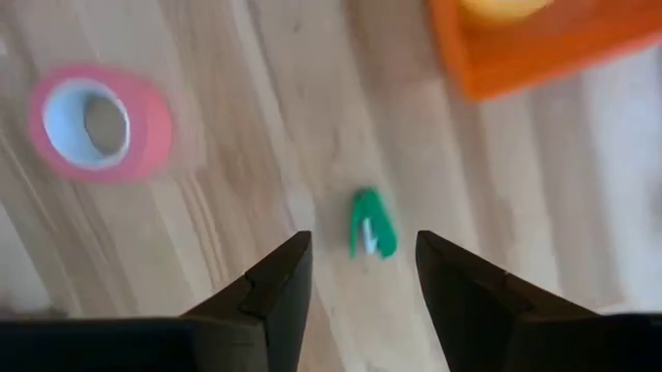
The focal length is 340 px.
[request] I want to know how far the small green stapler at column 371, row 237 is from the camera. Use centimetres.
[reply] Estimated at 18.9 cm.
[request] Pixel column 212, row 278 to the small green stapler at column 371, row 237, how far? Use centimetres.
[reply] approx 10.2 cm
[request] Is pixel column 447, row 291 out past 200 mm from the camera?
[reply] No.
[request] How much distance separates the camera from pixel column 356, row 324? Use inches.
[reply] Roughly 8.4 in from the viewpoint.
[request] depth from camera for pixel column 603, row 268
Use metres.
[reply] 0.207 m from the camera.
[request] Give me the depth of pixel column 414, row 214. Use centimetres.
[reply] That's 19.9 cm.
